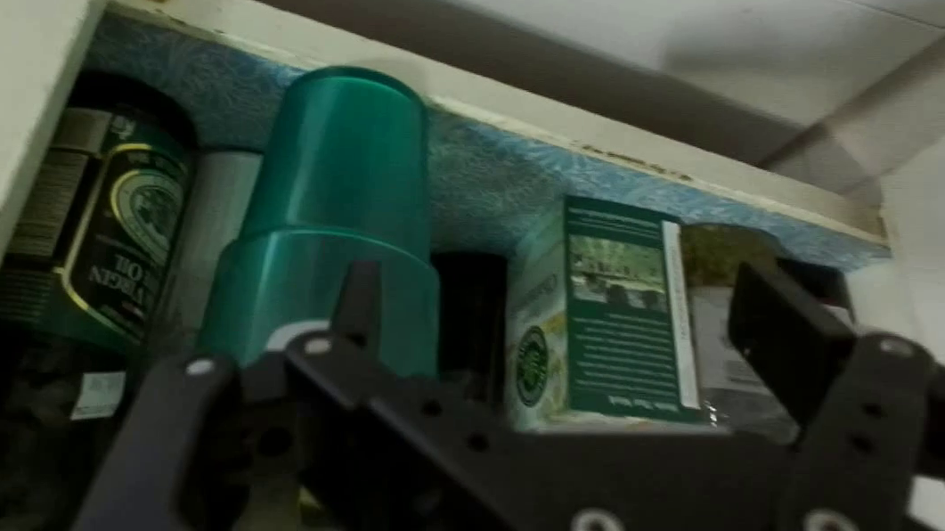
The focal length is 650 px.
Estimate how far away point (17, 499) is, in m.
0.211
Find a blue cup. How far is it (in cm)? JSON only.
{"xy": [354, 166], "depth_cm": 23.6}
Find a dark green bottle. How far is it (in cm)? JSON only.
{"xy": [142, 220], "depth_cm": 25.8}
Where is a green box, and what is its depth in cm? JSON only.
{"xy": [630, 326], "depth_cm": 31.5}
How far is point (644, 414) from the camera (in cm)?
29.6
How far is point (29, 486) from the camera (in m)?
0.213
